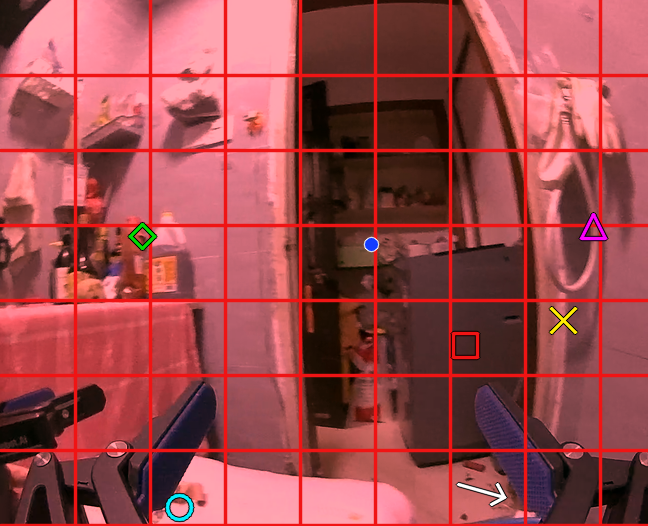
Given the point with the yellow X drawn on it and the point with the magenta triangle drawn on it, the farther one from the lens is the point with the yellow X drawn on it.
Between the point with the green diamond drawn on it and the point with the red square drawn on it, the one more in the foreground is the point with the green diamond drawn on it.
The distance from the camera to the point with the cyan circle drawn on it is 0.257 m.
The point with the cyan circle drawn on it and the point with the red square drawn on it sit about 1.035 m from each other.
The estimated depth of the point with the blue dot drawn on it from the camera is 2.037 m.
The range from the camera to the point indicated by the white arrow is 0.692 m.
